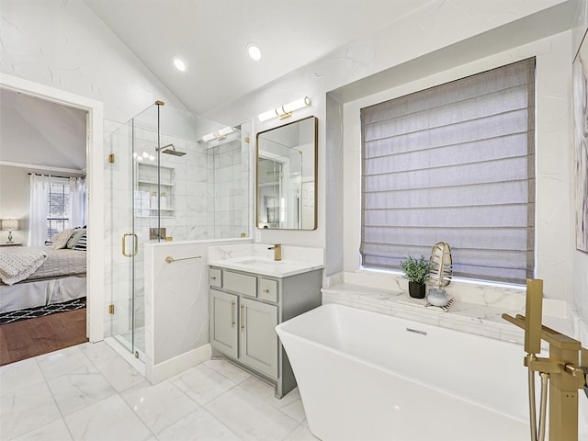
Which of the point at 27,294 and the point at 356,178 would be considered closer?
the point at 356,178

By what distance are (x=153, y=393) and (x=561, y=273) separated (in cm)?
279

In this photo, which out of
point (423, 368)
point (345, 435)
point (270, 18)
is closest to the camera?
point (345, 435)

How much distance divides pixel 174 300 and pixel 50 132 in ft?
16.6

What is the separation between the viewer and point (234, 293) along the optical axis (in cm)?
229

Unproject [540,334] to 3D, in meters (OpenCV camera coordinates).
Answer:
(0.55, 0.26, 0.62)

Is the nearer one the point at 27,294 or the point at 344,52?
the point at 344,52

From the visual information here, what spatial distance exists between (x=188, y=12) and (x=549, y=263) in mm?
3329

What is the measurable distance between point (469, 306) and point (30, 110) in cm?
640

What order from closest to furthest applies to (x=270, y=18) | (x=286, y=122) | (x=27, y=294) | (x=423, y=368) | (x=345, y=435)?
(x=345, y=435), (x=423, y=368), (x=270, y=18), (x=286, y=122), (x=27, y=294)

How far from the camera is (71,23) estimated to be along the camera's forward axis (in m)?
2.66

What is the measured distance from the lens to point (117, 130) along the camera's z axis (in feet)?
9.49

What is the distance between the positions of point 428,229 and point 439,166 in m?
0.48

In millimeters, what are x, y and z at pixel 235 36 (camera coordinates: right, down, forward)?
(-521, -1646, 2500)

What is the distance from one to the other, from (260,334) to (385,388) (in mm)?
1089

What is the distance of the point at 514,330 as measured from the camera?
4.98ft

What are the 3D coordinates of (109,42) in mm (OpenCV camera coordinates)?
(-1913, -1846, 2906)

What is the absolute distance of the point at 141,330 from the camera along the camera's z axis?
7.99 ft

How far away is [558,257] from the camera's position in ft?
5.50

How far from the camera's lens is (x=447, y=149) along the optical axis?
207cm

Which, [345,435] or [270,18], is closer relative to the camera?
[345,435]

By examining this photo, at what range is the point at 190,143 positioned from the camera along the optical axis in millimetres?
2717

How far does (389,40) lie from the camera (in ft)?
6.61
